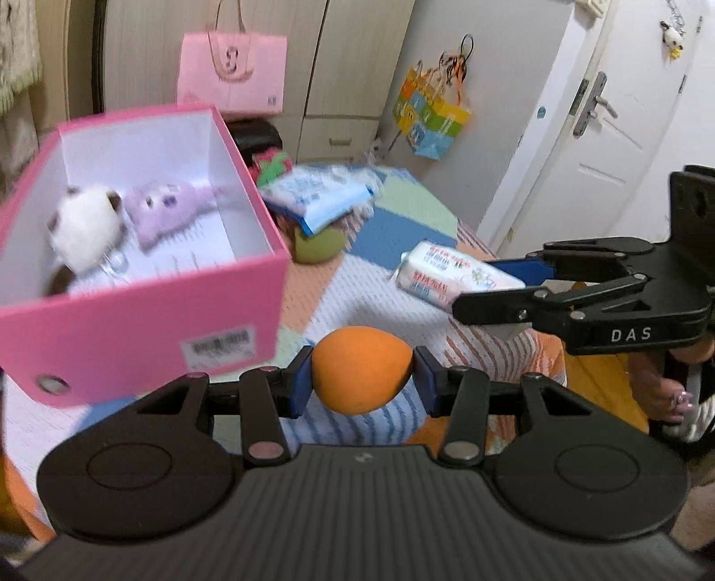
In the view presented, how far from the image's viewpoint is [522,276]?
20.1 cm

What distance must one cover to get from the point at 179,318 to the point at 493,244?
40.96 inches

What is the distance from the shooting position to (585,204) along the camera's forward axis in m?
1.040

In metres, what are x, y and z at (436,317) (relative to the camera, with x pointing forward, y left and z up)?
(0.323, -0.075, -0.041)

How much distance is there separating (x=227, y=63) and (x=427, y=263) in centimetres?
90.4

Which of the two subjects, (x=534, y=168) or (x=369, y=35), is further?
(x=369, y=35)

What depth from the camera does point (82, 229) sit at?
212 millimetres

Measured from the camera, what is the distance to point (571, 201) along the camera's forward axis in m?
0.997

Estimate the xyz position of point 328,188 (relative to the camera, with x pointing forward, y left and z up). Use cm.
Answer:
(33.3, 3.3, 9.0)

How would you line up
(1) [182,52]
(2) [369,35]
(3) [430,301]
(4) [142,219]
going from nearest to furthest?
(3) [430,301]
(4) [142,219]
(1) [182,52]
(2) [369,35]

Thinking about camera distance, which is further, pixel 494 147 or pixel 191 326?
pixel 494 147

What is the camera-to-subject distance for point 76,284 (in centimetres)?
22.7

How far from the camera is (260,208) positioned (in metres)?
0.206

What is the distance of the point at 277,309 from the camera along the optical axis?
0.650 ft

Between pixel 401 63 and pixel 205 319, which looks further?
pixel 401 63

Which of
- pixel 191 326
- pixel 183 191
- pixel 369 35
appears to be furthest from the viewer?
pixel 369 35

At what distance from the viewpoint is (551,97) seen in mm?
678

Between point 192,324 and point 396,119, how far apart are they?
1073 mm

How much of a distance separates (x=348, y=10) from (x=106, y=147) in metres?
0.977

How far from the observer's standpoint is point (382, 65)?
1.091 m

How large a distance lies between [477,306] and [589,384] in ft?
4.935

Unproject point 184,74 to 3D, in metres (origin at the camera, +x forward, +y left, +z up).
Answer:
(0.693, 0.481, 0.550)

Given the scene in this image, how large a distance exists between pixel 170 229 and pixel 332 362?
257 millimetres
